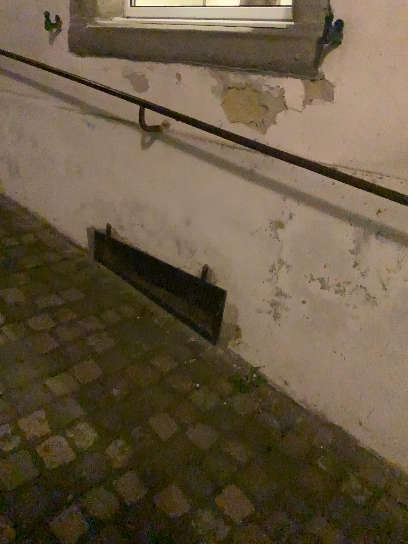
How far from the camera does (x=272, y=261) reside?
59.8 inches

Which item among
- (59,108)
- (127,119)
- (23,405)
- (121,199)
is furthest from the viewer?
(59,108)

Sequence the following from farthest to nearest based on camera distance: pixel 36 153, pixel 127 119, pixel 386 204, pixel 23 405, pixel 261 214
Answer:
pixel 36 153, pixel 127 119, pixel 261 214, pixel 23 405, pixel 386 204

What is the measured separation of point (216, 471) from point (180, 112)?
46.8 inches

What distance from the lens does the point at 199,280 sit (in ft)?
5.86

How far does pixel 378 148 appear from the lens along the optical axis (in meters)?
1.22

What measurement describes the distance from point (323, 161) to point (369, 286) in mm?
391

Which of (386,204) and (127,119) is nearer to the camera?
(386,204)

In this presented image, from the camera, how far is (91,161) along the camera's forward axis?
6.58 ft

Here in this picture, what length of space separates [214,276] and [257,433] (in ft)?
1.89

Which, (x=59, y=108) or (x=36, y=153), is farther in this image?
(x=36, y=153)

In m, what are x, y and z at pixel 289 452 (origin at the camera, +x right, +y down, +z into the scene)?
(0.27, 0.58, 1.40)

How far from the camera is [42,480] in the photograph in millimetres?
1170

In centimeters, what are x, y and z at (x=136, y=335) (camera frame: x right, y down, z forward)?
(-26, 27, 174)

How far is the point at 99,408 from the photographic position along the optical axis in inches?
55.2

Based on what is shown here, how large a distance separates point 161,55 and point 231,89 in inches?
12.9

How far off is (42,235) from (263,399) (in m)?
1.39

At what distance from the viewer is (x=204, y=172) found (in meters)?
1.60

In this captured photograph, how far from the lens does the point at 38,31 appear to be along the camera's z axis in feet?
6.76

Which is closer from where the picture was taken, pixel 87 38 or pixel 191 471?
pixel 191 471

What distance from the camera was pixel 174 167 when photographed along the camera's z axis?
1691 mm

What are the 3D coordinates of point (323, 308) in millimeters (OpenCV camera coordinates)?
(382, 134, 1440)

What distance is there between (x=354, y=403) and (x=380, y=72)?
988 millimetres
